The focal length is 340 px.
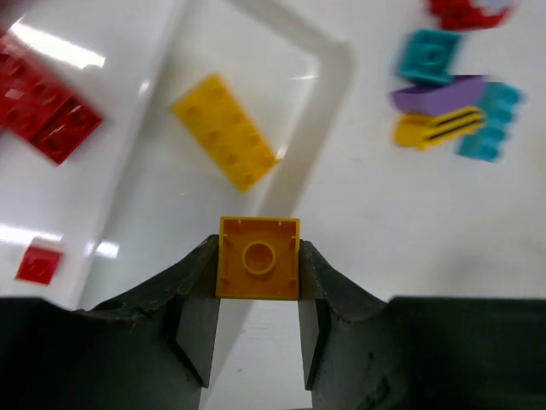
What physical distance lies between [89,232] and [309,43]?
0.177 metres

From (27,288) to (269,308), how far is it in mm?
163

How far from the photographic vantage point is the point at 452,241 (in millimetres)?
341

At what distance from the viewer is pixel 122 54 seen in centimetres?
17.0

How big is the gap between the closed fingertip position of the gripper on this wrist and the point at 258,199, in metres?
0.085

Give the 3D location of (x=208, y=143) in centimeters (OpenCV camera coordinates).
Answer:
(-3.5, -3.5, 18.4)

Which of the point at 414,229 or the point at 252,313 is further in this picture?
the point at 414,229

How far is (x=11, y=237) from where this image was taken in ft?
0.578

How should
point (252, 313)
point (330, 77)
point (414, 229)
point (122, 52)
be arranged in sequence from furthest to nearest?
point (414, 229) → point (252, 313) → point (330, 77) → point (122, 52)

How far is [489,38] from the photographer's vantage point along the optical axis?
0.276 m

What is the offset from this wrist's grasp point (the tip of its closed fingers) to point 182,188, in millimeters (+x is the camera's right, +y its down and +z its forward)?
(-50, -29, 58)

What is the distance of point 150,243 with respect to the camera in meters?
0.210

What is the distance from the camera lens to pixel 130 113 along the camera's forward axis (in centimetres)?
18.0

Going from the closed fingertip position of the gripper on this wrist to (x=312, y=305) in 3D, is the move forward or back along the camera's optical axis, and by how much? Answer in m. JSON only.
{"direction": "back", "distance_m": 0.067}

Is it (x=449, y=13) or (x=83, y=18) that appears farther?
(x=449, y=13)

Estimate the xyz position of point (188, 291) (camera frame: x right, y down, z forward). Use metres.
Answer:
(-0.022, 0.021, 0.086)

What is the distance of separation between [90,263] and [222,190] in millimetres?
89

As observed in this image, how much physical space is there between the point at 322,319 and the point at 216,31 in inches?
6.94

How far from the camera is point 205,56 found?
18.8cm

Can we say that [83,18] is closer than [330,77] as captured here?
Yes

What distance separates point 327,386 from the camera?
2.69 inches

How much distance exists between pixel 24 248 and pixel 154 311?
0.159 m

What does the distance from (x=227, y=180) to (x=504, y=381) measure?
19.8 centimetres

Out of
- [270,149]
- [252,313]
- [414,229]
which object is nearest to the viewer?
[270,149]

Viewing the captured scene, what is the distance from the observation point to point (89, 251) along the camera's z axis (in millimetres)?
194

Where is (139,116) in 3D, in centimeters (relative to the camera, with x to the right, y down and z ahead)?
(-7.3, -5.0, 18.2)

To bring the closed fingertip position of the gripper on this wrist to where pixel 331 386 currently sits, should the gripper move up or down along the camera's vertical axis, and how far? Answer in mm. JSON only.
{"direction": "down", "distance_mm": 21}
